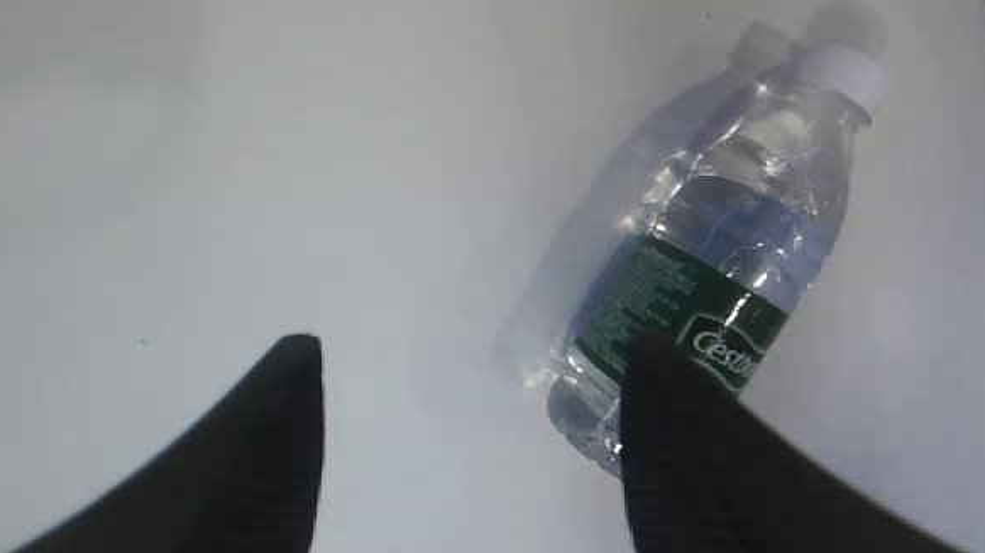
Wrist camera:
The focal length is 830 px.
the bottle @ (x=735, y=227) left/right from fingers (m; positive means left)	-0.095
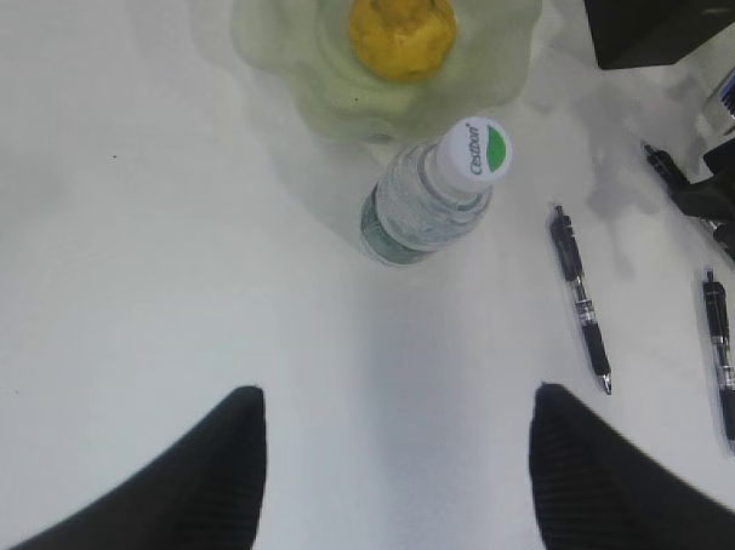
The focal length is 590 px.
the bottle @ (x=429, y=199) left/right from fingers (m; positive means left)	-0.017
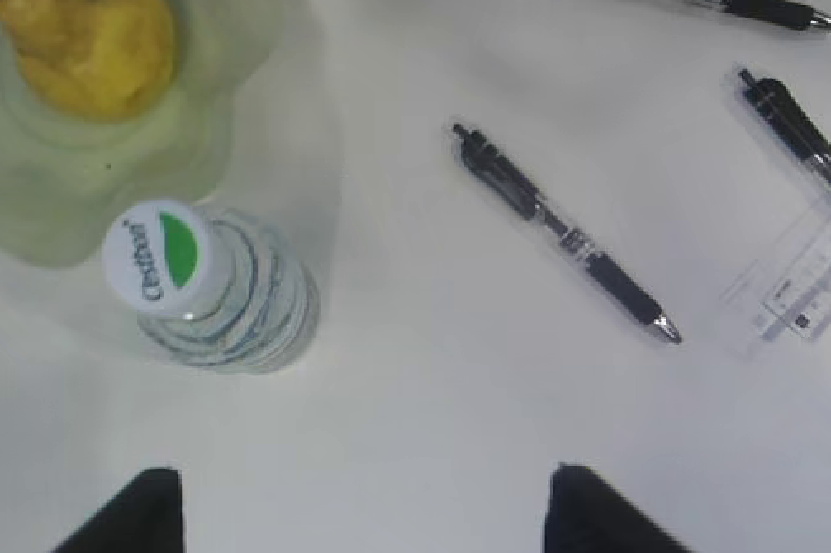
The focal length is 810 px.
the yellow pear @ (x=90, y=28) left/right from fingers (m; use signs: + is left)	0.115
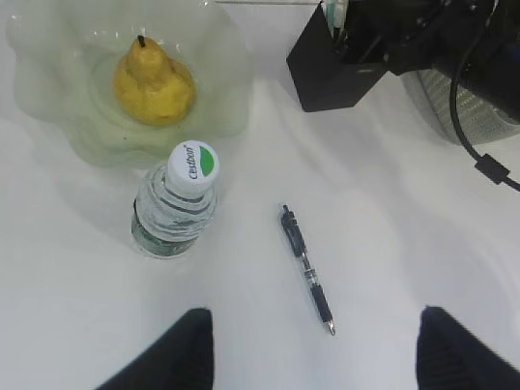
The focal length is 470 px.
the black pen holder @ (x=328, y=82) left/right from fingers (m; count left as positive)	-0.016
